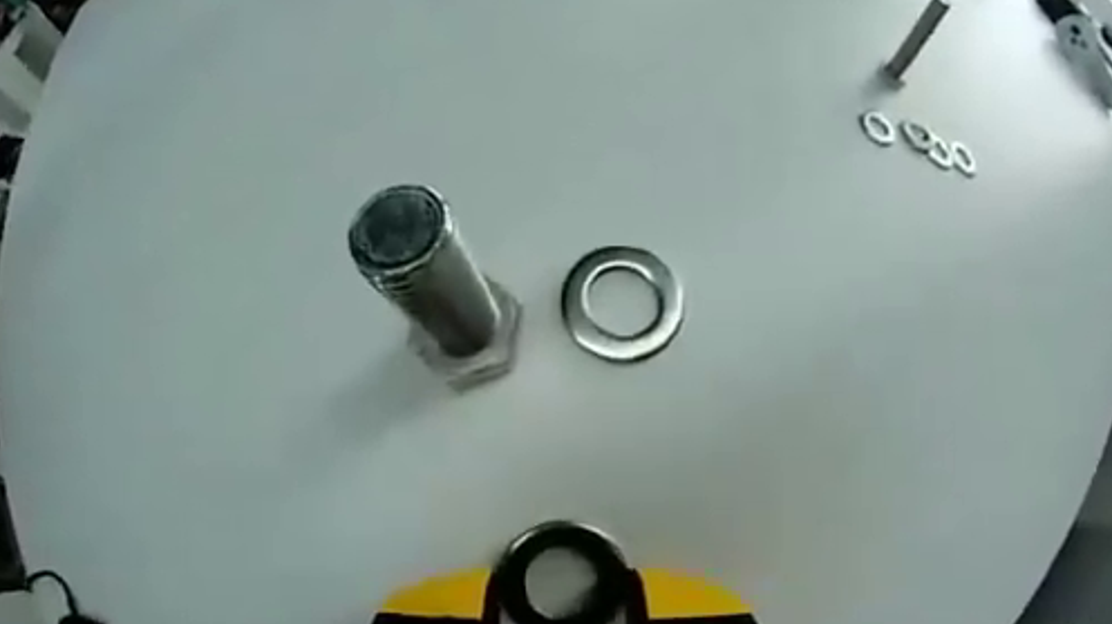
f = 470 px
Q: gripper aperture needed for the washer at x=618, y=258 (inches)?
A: About 1.5 inches
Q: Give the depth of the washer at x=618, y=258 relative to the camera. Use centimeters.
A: About 14.5 centimeters
